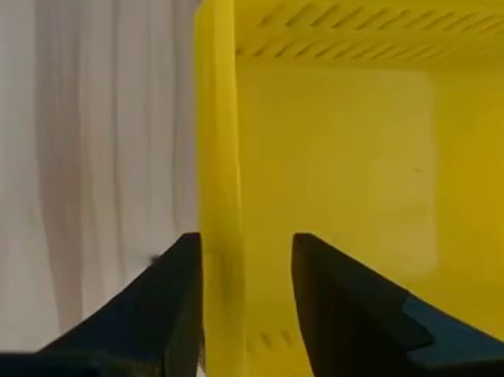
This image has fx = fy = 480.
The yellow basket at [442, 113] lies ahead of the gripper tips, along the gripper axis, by four inches.
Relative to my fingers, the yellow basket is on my right.
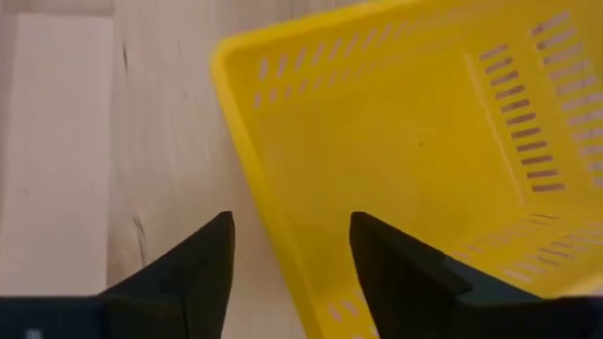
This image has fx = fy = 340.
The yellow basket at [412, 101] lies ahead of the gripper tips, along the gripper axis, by three inches.
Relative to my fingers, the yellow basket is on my right.
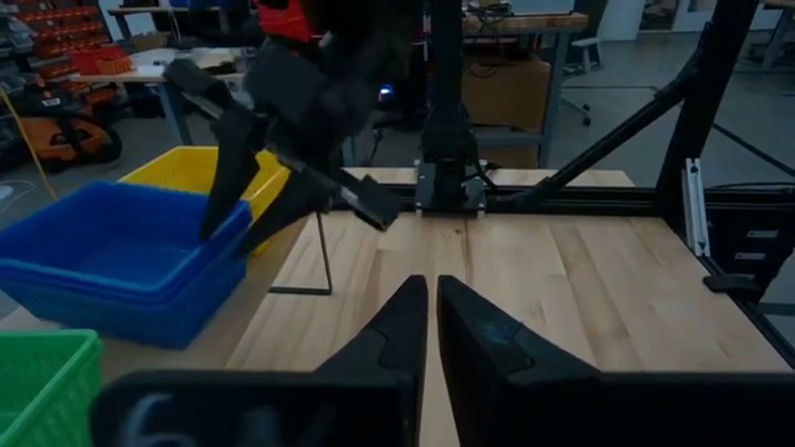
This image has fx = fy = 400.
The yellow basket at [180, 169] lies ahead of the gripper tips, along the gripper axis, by fourteen inches.
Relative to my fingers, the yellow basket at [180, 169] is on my left.
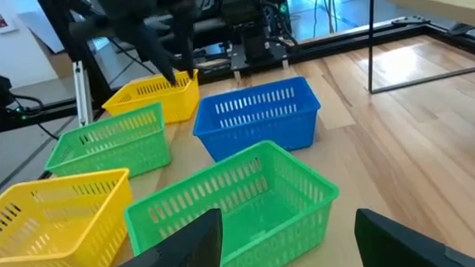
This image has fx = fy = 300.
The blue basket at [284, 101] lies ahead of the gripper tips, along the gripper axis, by thirteen inches.
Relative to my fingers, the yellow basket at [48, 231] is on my left.
